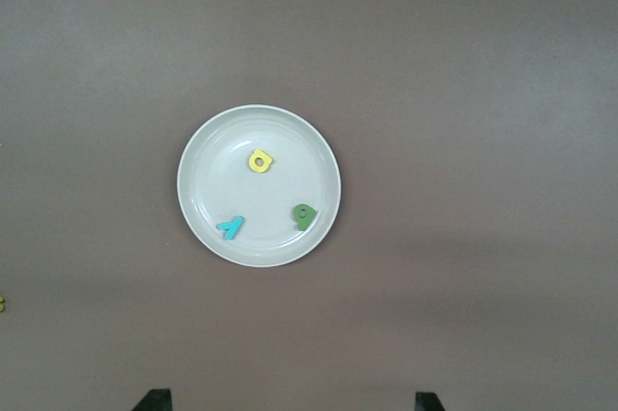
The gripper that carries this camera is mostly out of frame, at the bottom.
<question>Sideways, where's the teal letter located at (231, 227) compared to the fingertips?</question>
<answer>To be in line with the teal letter located at (231, 227), the fingertips should slide 0.105 meters to the left.</answer>
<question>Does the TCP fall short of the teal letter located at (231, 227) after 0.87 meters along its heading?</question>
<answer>no</answer>
